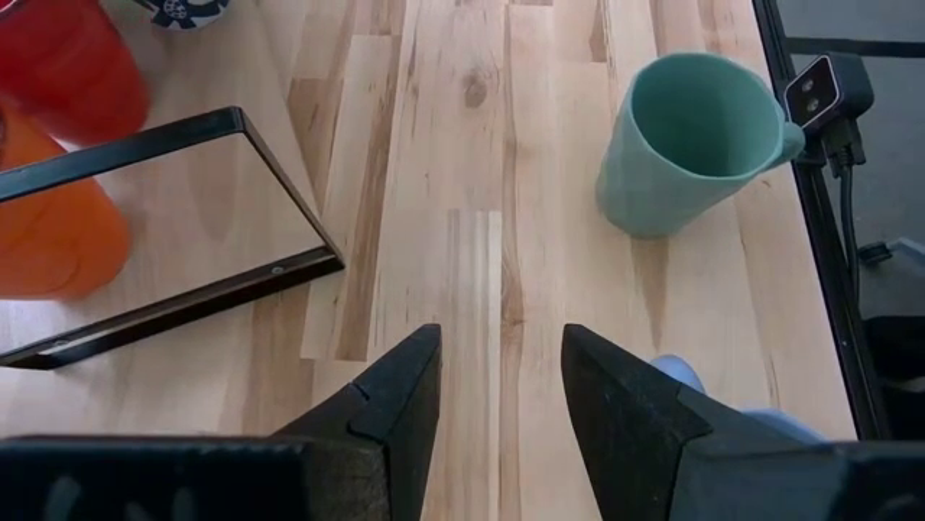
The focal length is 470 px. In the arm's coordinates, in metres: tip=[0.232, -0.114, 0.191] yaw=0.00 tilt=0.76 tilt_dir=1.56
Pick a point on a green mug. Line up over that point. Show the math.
Green mug: pixel (704, 132)
Spot straight below the gripper: (478, 422)
Offset right in the picture ≈ 0.152 m
Offset up in the picture ≈ 0.181 m
Picture right, in the arm's axes = (cos(yaw), sin(yaw)) = (cos(0.00), sin(0.00)) = (1.000, 0.000)
Picture up, in the arm's axes = (-sin(yaw), cos(yaw)) = (0.000, 1.000)
Move = offset right · picture right + offset up · picture up = 0.152 · (1.000, 0.000) + 0.181 · (0.000, 1.000) = (0.152, 0.181) m
New position = tip + move = (0.232, -0.114) + (0.152, 0.181) = (0.384, 0.067) m
Length of the move = √(0.152² + 0.181²) = 0.236 m
Lined up already (within 0.02 m)? 0.236 ≥ 0.02, so no
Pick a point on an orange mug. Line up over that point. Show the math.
Orange mug: pixel (65, 240)
Spot straight below the gripper: (478, 422)
Offset right in the picture ≈ -0.214 m
Offset up in the picture ≈ 0.078 m
Picture right, in the arm's axes = (cos(yaw), sin(yaw)) = (cos(0.00), sin(0.00)) = (1.000, 0.000)
Picture up, in the arm's axes = (-sin(yaw), cos(yaw)) = (0.000, 1.000)
Move = offset right · picture right + offset up · picture up = -0.214 · (1.000, 0.000) + 0.078 · (0.000, 1.000) = (-0.214, 0.078) m
New position = tip + move = (0.232, -0.114) + (-0.214, 0.078) = (0.018, -0.036) m
Length of the move = √((-0.214)² + 0.078²) = 0.228 m
Lined up already (within 0.02 m)? 0.228 ≥ 0.02, so no
